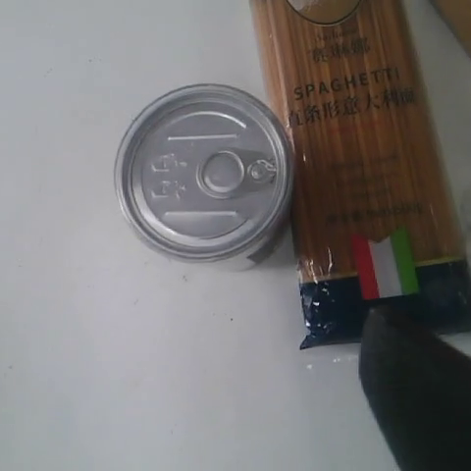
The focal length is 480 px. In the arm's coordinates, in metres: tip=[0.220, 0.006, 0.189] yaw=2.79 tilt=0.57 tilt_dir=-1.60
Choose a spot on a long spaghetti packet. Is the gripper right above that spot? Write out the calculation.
Long spaghetti packet: at (379, 240)
Spot straight below the gripper: (234, 319)
Gap right in the picture ≈ 0.082 m
Gap up in the picture ≈ 0.044 m
Picture right, in the arm's axes = (cos(yaw), sin(yaw)) = (cos(2.79), sin(2.79)) = (-0.939, 0.344)
Picture up, in the arm's axes = (-sin(yaw), cos(yaw)) = (-0.344, -0.939)
Move = gap right × picture right + gap up × picture up = 0.082 × (-0.939, 0.344) + 0.044 × (-0.344, -0.939) = (-0.092, -0.013) m
Target = tip + move = (0.220, 0.006) + (-0.092, -0.013) = (0.128, -0.007) m
Length of the move = √((-0.092)² + (-0.013)²) = 0.093 m
Lined up (within 0.02 m)? 0.093 ≥ 0.02, so no
